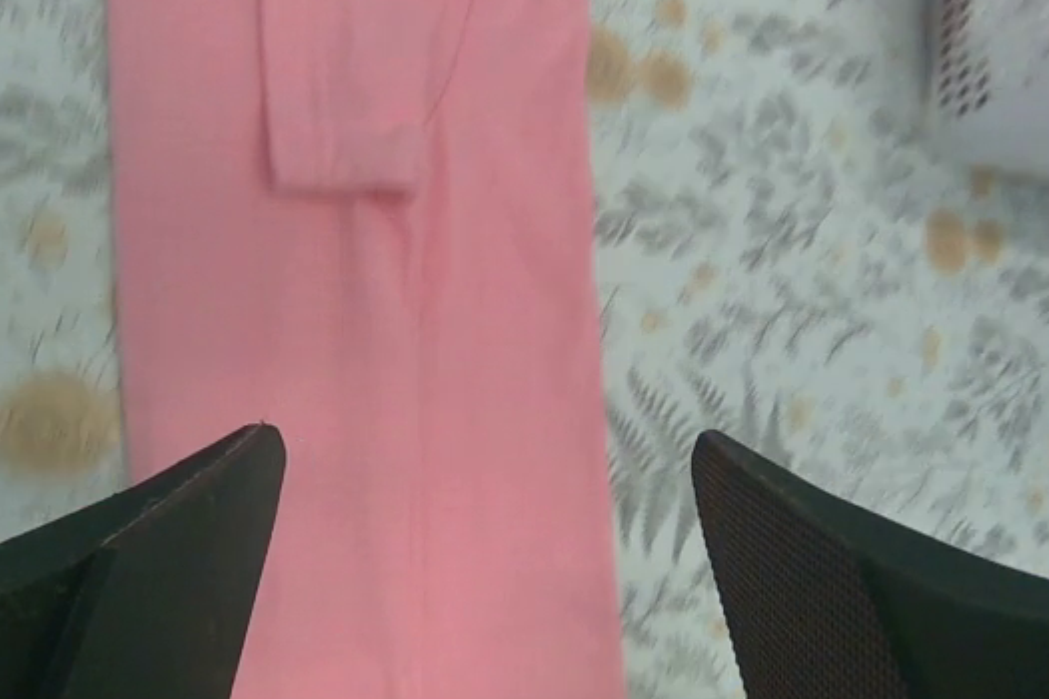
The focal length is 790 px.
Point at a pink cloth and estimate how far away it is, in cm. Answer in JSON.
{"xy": [350, 44], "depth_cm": 32.9}
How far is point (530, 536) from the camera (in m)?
0.36
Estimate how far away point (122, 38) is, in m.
0.29
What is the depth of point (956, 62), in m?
0.44
